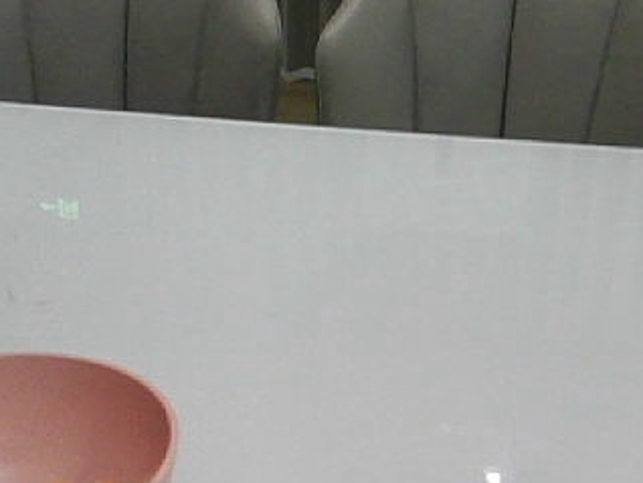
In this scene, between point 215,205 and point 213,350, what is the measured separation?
8.49 inches

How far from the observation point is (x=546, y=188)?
760 millimetres

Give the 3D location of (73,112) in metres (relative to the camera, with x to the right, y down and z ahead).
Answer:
(-0.226, -0.117, 0.938)

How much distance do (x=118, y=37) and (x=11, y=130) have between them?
513 mm

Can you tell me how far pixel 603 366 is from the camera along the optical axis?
0.509m

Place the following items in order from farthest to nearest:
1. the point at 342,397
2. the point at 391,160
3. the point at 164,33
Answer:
1. the point at 164,33
2. the point at 391,160
3. the point at 342,397

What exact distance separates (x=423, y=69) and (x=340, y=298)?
27.93 inches

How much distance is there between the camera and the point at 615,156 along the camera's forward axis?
83.3 cm

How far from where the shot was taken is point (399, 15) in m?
1.221

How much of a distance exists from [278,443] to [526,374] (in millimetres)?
139

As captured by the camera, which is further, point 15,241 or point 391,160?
point 391,160

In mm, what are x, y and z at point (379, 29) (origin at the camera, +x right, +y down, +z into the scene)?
(70, -253, 1207)

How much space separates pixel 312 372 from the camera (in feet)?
1.657

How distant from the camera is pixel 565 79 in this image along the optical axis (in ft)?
3.962

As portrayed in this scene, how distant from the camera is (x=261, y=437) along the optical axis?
1.478ft

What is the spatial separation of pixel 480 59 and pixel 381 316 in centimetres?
74.9

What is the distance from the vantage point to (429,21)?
1232mm

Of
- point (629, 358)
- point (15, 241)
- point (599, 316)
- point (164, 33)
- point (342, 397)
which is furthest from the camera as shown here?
point (164, 33)

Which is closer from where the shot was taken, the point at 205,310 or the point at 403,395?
the point at 403,395

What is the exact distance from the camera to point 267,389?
1.609 feet

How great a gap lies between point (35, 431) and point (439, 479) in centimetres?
16.6

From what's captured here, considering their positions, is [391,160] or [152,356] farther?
[391,160]

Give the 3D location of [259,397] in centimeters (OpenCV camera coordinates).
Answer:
(-3.0, 7.6, 48.2)
